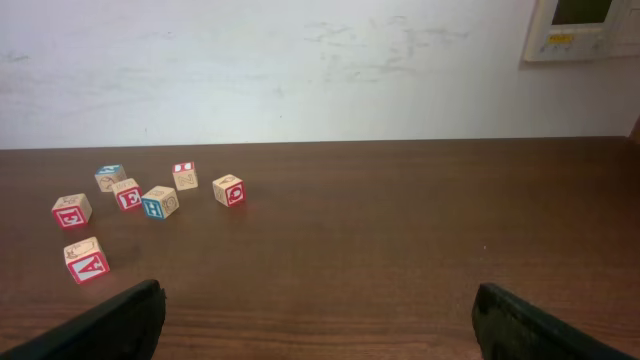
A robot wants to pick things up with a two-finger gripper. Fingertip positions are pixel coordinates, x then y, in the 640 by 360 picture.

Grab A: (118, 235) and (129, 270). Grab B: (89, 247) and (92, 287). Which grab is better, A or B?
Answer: B

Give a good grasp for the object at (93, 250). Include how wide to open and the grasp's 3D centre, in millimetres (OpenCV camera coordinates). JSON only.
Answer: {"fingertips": [[61, 277], [117, 254]], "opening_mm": 52, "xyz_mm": [-242, 93, 343]}

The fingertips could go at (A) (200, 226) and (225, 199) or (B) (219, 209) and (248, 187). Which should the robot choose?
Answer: B

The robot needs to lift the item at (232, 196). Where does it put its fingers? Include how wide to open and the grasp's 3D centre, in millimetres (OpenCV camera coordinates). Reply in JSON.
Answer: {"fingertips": [[207, 203], [252, 189]], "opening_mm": 65, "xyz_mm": [-122, 24, 455]}

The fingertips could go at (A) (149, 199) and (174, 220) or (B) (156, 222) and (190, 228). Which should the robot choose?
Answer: A

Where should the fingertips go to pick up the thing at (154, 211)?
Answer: [[143, 224], [180, 194]]

